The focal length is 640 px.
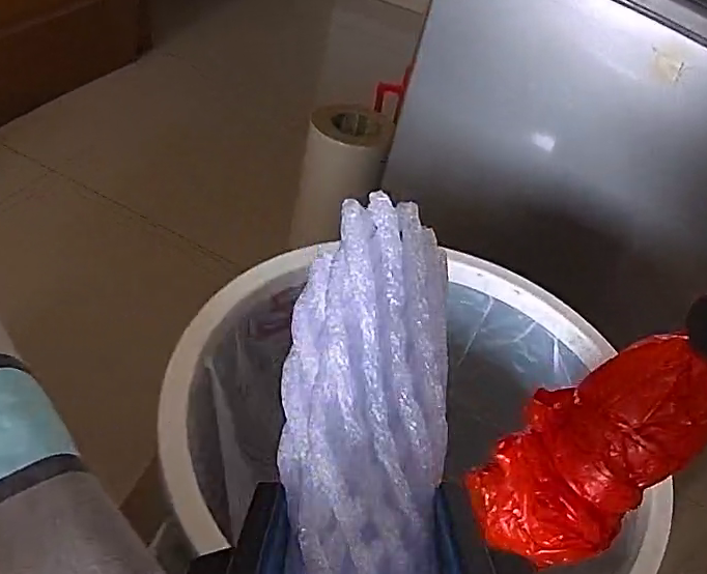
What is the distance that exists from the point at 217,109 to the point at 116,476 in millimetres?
942

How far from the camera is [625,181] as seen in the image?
573 mm

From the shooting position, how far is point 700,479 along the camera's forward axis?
0.87 meters

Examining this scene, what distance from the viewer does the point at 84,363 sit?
830mm

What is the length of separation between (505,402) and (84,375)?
0.63m

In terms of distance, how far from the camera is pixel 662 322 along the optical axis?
24.84 inches

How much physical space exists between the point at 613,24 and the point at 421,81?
0.21 m

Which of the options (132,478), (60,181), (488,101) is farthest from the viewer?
(60,181)

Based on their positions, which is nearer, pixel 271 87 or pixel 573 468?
pixel 573 468

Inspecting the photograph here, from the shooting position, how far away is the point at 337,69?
1.72 metres

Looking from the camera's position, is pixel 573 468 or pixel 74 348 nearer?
pixel 573 468

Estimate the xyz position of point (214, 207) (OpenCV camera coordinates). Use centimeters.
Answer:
(-25.4, -14.6, 113.9)

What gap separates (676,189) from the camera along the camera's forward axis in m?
0.55

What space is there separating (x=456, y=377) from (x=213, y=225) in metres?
0.79

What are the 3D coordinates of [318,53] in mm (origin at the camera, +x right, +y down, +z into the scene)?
(-103, -686, 1780)

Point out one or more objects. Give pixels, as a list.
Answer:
- white bin (632, 523)
- white foam net sleeve (363, 430)

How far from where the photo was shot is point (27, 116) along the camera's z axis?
1256 millimetres

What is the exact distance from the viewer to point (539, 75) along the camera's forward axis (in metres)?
0.56
